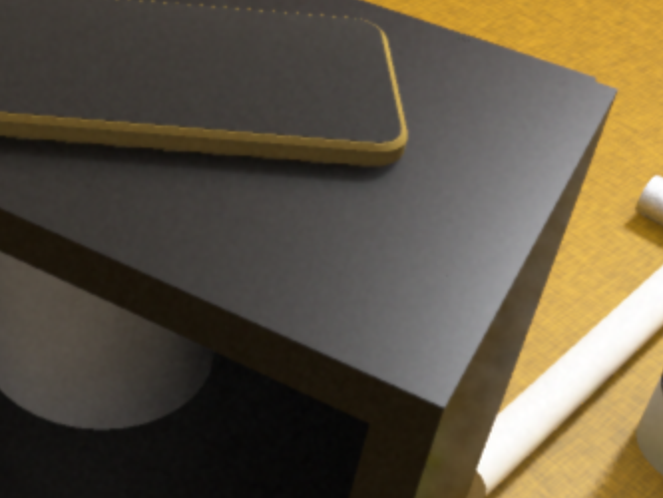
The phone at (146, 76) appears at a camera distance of 36.3cm.
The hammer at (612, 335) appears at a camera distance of 72.3cm.
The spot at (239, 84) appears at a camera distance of 36.7cm.
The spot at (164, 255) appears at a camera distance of 31.6cm.
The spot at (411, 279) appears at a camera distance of 32.5cm.
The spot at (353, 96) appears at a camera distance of 37.2cm.
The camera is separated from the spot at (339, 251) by 32.9cm.
